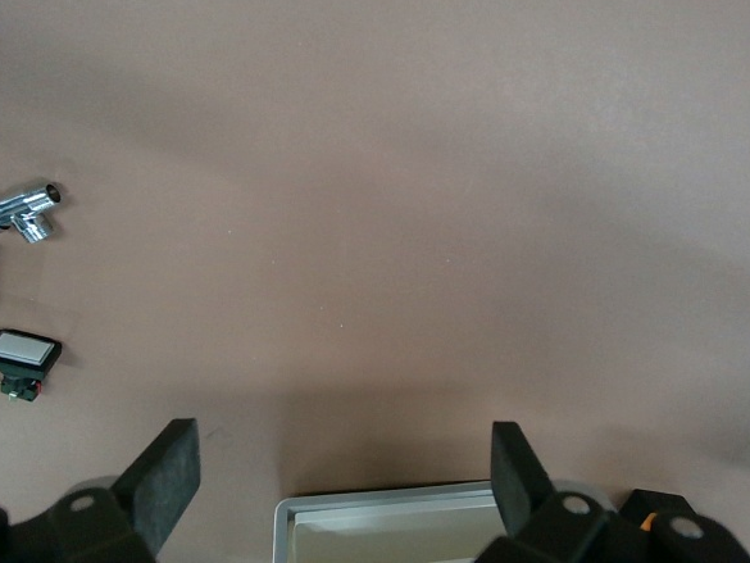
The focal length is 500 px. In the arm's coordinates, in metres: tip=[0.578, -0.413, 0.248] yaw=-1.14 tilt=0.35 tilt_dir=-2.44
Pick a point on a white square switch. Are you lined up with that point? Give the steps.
White square switch: pixel (19, 354)
Where the gripper would land: (329, 207)
Gap right in the picture: about -0.257 m
Gap up in the picture: about -0.105 m
Picture right, in the arm's axes = (cos(yaw), sin(yaw)) = (cos(-1.14), sin(-1.14)) = (0.418, -0.909)
Picture up, in the arm's axes = (-sin(yaw), cos(yaw)) = (0.909, 0.418)
Move = gap right * picture right + gap up * picture up = -0.257 * (0.418, -0.909) + (-0.105) * (0.909, 0.418) = (-0.203, 0.190) m
Goal = tip + move = (0.578, -0.413) + (-0.203, 0.190) = (0.375, -0.223) m
Distance to move = sqrt((-0.203)^2 + 0.190^2) = 0.278 m
Lined up (within 0.02 m)? 0.278 >= 0.02, so no
